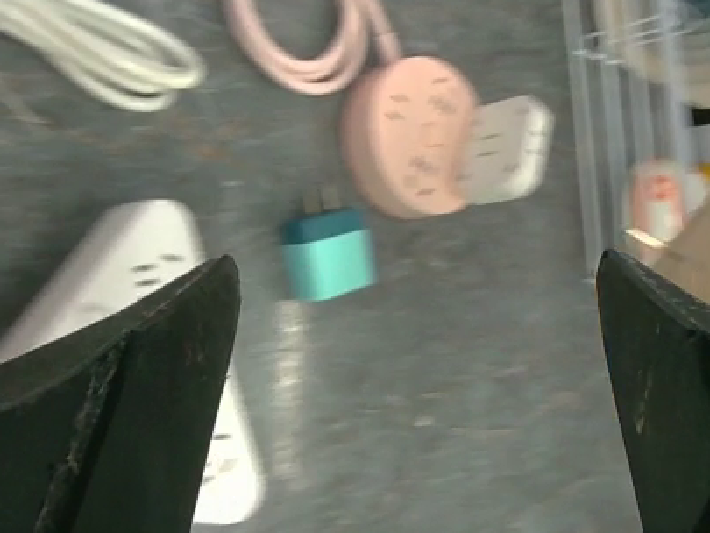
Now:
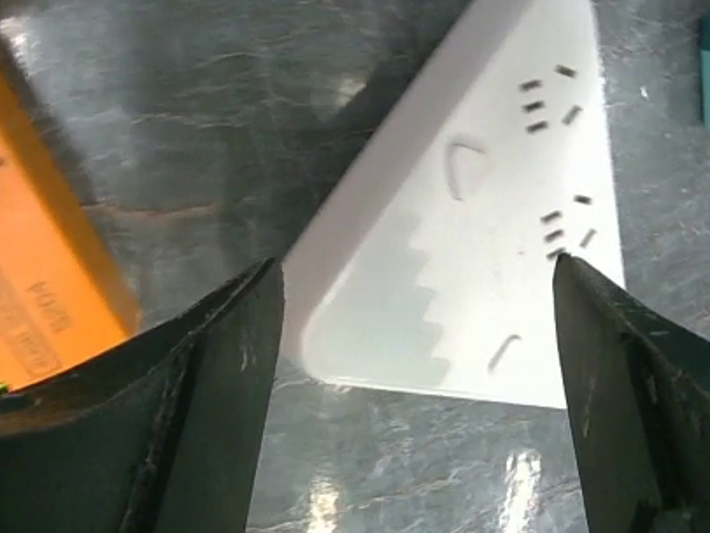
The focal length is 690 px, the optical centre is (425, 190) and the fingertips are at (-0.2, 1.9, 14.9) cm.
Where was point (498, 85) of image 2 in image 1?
[118, 268]
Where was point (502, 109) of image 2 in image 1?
[122, 284]
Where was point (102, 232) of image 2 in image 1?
out of view
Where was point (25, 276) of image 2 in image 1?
out of view
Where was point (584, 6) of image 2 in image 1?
[187, 216]
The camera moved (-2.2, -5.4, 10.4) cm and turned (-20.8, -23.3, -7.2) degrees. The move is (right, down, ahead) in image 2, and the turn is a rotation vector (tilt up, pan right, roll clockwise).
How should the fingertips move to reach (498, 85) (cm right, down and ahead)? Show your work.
In image 1: (118, 268)
Lens distortion: small
Corrected for the turn = (118, 268) rotated by (20.8, 23.3, 7.2) degrees = (423, -5)
Shift in y = -5 - 85 = -90 px
Pixels from centre = -5 - 190 = -195 px
Depth = (focal length * move down - pixels from centre * move ahead) / shift = (690 * (-5.4) - (-195) * 10.4) / (-90) = (-3726 - (-2028)) / (-90) = -1698 / (-90) = 18.9 cm
Right of the camera = (x - centre x) * depth / focal length = (498 - 425) * 18.9 / 690 = 2.0 cm
Down from the camera = (y - centre y) * depth / focal length = (85 - 190) * 18.9 / 690 = -2.9 cm
Offset = (right, down, depth) - fingertips = (2.0, -2.9, 18.9) - (-0.2, 1.9, 14.9) = (2.2, -4.8, 4.0) cm
Between the fingers? no
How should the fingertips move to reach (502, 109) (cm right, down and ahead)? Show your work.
In image 1: (122, 284)
Lens distortion: small
Corrected for the turn = (122, 284) rotated by (20.8, 23.3, 7.2) degrees = (426, 11)
Shift in y = 11 - 109 = -98 px
Pixels from centre = 11 - 190 = -179 px
Depth = (focal length * move down - pixels from centre * move ahead) / shift = (690 * (-5.4) - (-179) * 10.4) / (-98) = (-3726 - (-1861.6)) / (-98) = -1864.4 / (-98) = 19.0 cm
Right of the camera = (x - centre x) * depth / focal length = (502 - 425) * 19.0 / 690 = 2.1 cm
Down from the camera = (y - centre y) * depth / focal length = (109 - 190) * 19.0 / 690 = -2.2 cm
Offset = (right, down, depth) - fingertips = (2.1, -2.2, 19.0) - (-0.2, 1.9, 14.9) = (2.3, -4.1, 4.1) cm
Between the fingers? no
